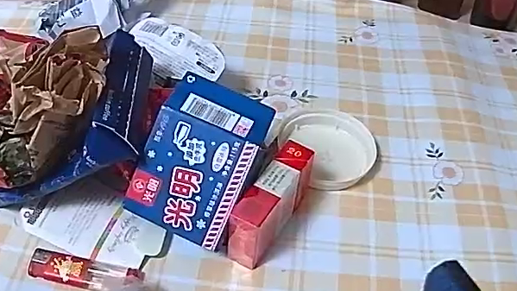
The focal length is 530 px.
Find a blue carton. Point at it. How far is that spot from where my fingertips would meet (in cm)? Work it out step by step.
Where the fingertips would meet: pixel (216, 269), depth ≈ 12.9 cm
Blue carton: pixel (209, 132), depth ≈ 38.0 cm
Ahead = object depth - fingertip depth = 38.0 - 12.9 = 25.1 cm
Right of the fingertips ≈ -0.3 cm
Down from the fingertips ≈ -3.0 cm
Total distance = √(ahead² + right² + down²) = √(25.1² + (-0.3)² + (-3.0)²) = 25.3 cm
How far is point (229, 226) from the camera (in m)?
0.37
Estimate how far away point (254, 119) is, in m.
0.39
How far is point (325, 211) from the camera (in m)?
0.43
